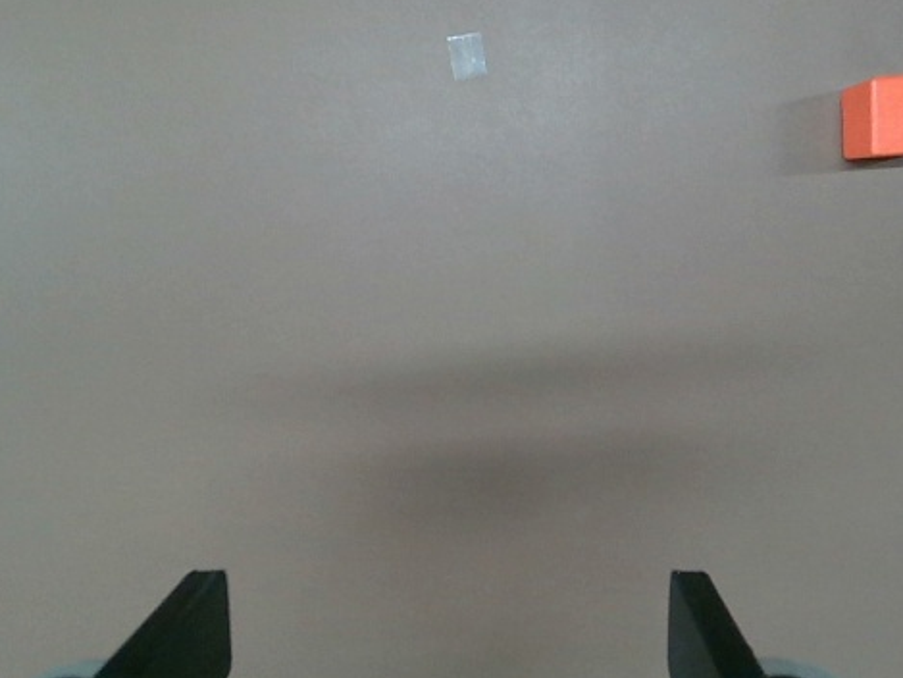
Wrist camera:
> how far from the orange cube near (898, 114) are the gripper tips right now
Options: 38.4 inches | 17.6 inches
17.6 inches
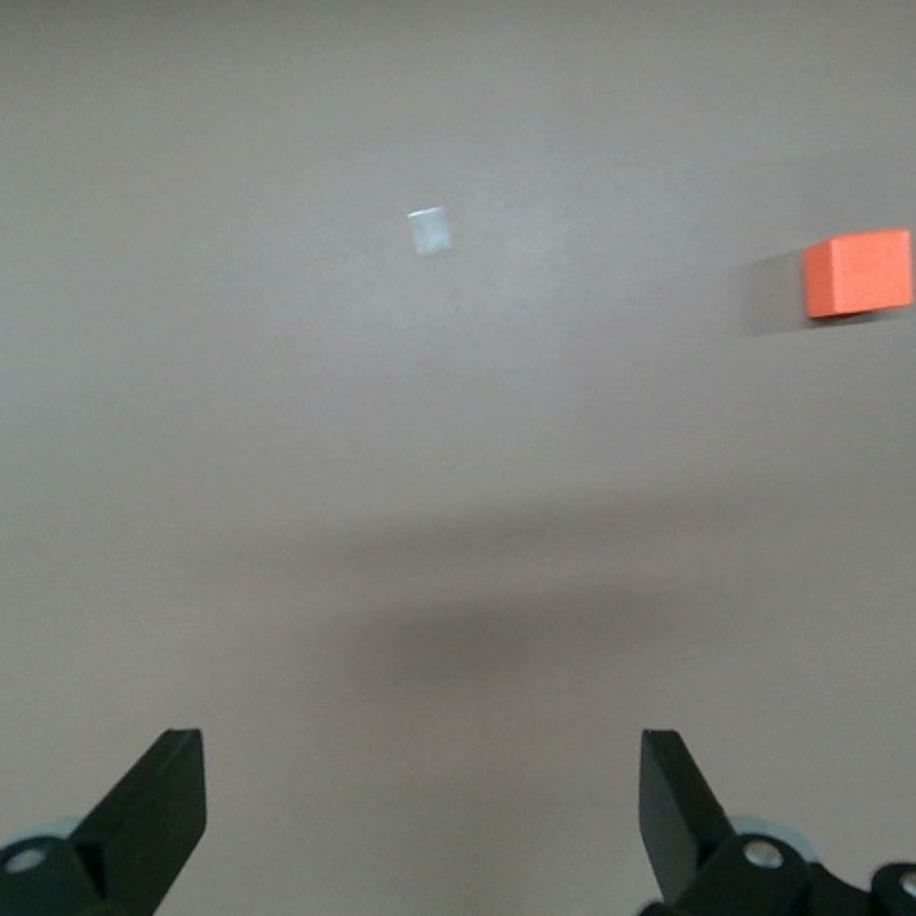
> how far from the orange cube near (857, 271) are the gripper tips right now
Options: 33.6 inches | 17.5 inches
17.5 inches
